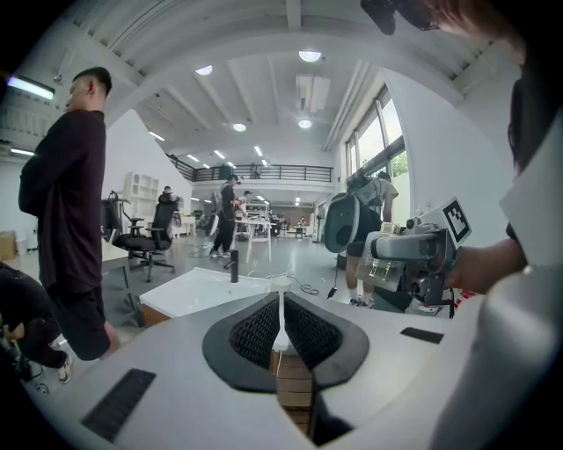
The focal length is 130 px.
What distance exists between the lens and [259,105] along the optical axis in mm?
4044

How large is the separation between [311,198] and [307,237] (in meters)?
1.920

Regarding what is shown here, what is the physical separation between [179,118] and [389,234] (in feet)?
23.655

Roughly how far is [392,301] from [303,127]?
6226mm

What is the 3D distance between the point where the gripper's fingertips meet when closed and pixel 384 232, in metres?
0.162

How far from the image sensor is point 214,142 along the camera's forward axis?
205.57 inches

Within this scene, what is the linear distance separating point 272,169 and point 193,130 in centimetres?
423.2

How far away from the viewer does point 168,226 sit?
1.491 meters

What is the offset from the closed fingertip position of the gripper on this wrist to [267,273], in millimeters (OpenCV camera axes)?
(-196, 671, 1844)

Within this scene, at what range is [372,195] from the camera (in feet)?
2.893

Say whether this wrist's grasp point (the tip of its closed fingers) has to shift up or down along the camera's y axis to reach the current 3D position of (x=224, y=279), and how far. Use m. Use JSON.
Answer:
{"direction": "down", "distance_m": 0.240}

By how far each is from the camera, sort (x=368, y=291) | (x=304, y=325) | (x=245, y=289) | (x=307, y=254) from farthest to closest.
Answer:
(x=307, y=254)
(x=368, y=291)
(x=245, y=289)
(x=304, y=325)

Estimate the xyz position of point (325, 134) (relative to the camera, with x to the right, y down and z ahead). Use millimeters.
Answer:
(2026, -4107, 5029)

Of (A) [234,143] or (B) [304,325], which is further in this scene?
(A) [234,143]

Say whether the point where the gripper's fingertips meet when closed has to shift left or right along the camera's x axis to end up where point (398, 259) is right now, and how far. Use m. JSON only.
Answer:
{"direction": "right", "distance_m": 0.133}

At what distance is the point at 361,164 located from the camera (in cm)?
387.9

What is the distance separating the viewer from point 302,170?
5907 mm

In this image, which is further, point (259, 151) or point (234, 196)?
point (259, 151)

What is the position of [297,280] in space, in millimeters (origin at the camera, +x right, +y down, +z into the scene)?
(245, 762, 1769)

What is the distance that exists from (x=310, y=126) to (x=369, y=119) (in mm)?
2488

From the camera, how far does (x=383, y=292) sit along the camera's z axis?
1.284 metres

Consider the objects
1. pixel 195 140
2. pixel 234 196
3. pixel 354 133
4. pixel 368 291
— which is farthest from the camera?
pixel 195 140

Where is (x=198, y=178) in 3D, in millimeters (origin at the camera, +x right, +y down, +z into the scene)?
(-4157, -2425, 5934)

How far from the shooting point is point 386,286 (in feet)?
0.465

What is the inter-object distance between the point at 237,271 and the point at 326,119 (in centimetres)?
617.7

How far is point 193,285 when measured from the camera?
1.905 feet

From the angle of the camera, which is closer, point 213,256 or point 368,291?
point 368,291
